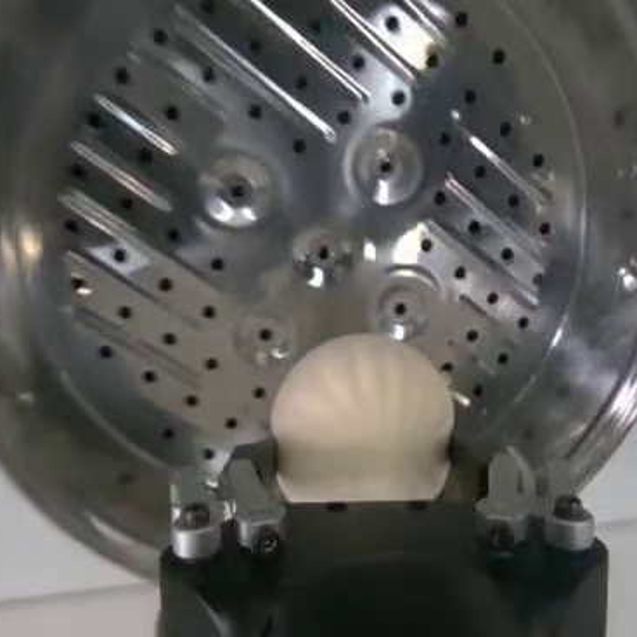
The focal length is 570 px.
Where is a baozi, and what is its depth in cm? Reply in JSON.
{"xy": [362, 421], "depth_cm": 21.5}
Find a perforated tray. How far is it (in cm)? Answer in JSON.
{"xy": [314, 225], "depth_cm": 25.6}
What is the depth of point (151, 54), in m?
0.22
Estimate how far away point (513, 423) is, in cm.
29.6
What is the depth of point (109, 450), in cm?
24.5
